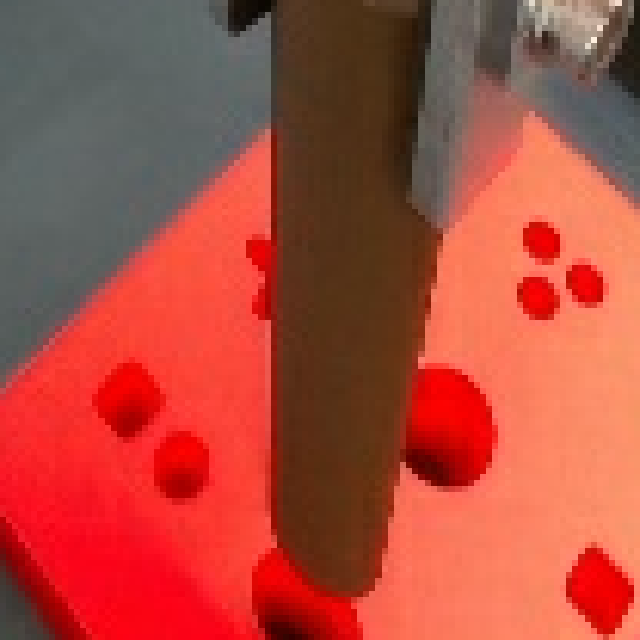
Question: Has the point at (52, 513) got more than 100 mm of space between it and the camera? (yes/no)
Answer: Yes

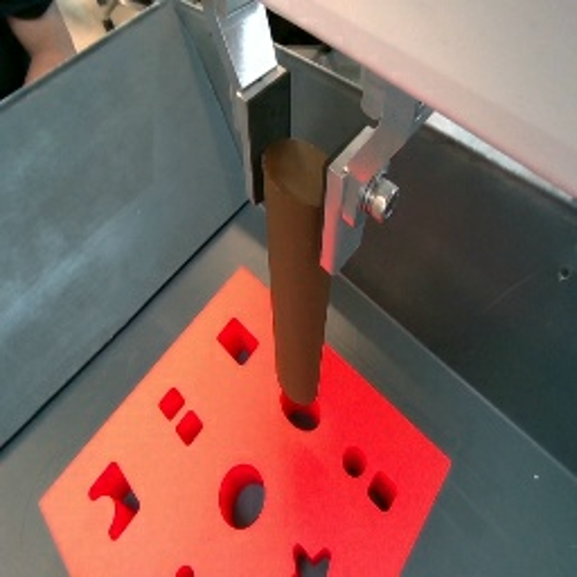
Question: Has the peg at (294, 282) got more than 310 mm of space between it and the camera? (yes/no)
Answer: No

